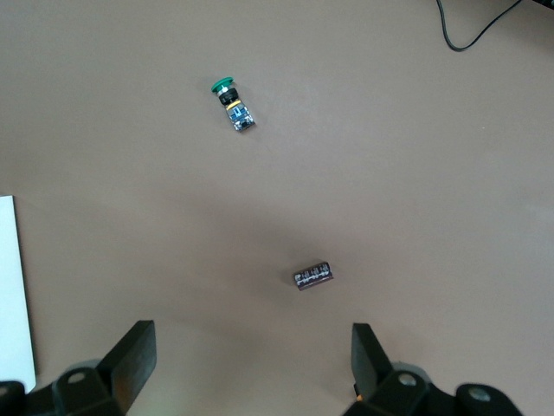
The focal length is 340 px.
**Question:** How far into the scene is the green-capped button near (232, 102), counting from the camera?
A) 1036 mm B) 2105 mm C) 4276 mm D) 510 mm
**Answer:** D

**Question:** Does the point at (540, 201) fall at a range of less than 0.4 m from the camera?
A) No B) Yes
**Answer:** A

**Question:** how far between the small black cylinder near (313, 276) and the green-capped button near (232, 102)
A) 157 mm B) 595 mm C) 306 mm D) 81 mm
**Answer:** C

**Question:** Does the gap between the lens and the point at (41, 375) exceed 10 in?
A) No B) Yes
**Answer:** B

